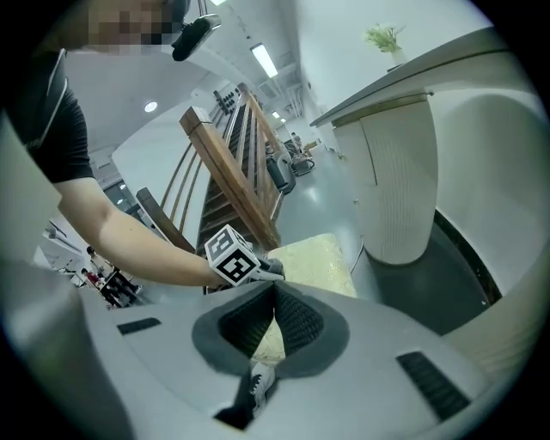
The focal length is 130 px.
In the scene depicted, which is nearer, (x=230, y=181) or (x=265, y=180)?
(x=230, y=181)

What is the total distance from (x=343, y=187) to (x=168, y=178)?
2611mm

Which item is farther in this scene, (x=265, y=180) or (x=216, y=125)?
(x=216, y=125)

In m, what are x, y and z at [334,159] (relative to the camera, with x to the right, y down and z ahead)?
(1.334, -1.307, 2.630)

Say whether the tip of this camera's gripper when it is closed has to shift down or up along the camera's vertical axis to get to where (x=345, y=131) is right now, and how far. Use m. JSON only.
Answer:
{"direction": "up", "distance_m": 0.341}

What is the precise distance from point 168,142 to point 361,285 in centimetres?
324.3

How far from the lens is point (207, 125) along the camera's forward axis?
2.389ft

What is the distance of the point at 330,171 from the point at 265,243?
72.14 inches

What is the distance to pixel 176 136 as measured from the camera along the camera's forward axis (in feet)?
6.48

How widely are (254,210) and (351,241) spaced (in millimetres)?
736

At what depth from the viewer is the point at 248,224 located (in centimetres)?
106.5

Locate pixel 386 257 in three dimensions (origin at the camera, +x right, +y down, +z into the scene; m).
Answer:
(0.557, 0.201, 0.520)

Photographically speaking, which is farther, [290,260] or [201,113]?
[201,113]

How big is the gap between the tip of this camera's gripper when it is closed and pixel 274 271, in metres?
0.22

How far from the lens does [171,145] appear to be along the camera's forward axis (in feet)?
6.08

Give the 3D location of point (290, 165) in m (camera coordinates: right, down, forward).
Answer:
(0.286, -1.018, 2.426)

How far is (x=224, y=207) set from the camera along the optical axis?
1.78m

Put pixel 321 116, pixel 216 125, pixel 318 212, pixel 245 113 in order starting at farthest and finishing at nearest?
1. pixel 216 125
2. pixel 245 113
3. pixel 318 212
4. pixel 321 116

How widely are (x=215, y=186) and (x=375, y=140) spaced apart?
2385mm

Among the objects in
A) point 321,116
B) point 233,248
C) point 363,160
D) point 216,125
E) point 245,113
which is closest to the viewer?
point 233,248

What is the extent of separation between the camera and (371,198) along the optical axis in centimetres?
43.1

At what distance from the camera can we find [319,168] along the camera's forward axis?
2594 mm

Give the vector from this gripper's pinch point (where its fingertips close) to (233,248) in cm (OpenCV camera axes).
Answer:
(-6.0, -0.3, 9.3)

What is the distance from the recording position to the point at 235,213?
5.522ft

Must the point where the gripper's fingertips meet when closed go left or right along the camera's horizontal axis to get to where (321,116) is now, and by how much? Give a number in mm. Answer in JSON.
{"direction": "right", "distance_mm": 144}

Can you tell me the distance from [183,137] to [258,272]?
3.18 meters

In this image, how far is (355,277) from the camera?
24.09 inches
